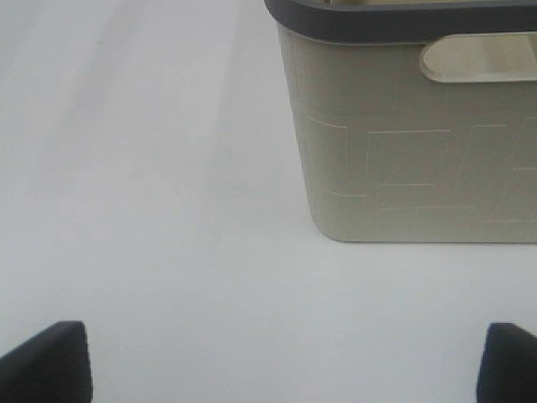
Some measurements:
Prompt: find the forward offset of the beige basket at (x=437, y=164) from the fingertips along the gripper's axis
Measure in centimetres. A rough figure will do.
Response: It's 16 cm.

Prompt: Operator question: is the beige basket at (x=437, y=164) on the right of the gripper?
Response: Yes.

